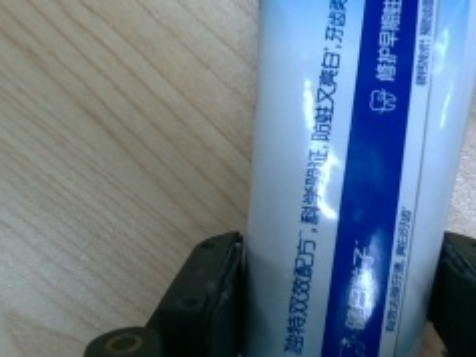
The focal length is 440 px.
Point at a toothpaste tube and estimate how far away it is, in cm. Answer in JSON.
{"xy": [370, 63], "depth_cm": 7.4}
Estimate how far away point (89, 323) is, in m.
0.12
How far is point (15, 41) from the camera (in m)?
0.11
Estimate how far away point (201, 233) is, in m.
0.12
